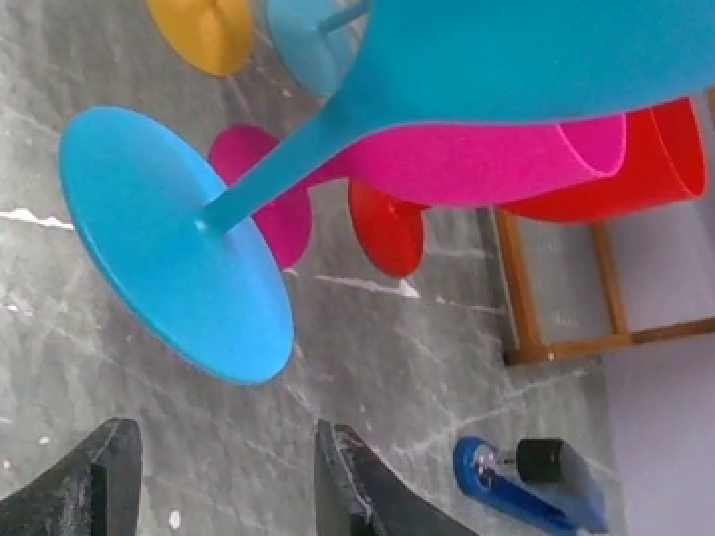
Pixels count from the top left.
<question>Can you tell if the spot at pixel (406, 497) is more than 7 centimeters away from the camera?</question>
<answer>Yes</answer>
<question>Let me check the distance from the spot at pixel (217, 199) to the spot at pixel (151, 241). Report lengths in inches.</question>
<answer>Around 1.0 inches</answer>
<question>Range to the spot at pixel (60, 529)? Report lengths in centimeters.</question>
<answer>Around 9.4 centimeters</answer>
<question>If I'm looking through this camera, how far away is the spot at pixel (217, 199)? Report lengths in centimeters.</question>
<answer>Around 19.9 centimeters</answer>
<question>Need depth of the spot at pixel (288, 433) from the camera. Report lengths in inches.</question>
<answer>Around 16.0 inches</answer>
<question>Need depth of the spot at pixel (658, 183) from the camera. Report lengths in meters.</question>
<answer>Around 0.418 meters</answer>
